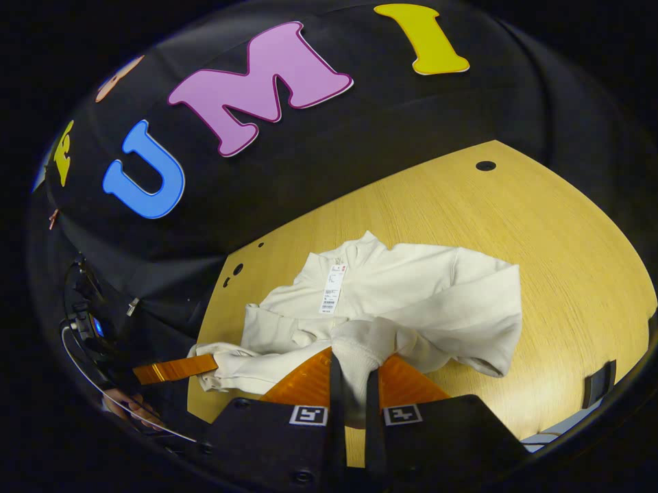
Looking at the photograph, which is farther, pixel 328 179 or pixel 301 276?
pixel 328 179

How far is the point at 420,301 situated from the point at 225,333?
0.516 meters

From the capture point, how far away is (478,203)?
378 mm

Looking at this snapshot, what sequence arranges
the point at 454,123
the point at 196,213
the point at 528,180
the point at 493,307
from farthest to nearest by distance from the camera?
the point at 196,213 → the point at 454,123 → the point at 528,180 → the point at 493,307

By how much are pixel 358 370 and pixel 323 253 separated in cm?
42.4

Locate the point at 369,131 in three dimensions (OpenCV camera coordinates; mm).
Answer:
(88, -305, 443)

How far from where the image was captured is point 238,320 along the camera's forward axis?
0.524 m

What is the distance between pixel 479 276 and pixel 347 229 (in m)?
0.337

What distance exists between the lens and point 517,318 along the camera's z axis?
0.635 feet

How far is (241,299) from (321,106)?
588 mm

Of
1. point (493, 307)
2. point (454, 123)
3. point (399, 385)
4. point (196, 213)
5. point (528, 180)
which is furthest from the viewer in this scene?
point (196, 213)

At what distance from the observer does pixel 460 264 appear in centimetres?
30.1

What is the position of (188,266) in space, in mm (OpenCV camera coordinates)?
(-580, 85, 769)

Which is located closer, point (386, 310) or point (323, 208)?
point (386, 310)

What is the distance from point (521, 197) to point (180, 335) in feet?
4.734

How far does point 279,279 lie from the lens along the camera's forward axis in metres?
0.549

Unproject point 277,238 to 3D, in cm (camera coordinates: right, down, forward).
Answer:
(-16.8, -2.9, 70.1)

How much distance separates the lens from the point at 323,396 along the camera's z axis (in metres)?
0.074

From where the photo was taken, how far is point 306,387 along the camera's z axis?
0.082 metres

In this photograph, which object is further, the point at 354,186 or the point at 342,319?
the point at 354,186

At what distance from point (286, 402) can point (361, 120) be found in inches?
20.57

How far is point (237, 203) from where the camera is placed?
59.8 centimetres

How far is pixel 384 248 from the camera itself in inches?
16.48
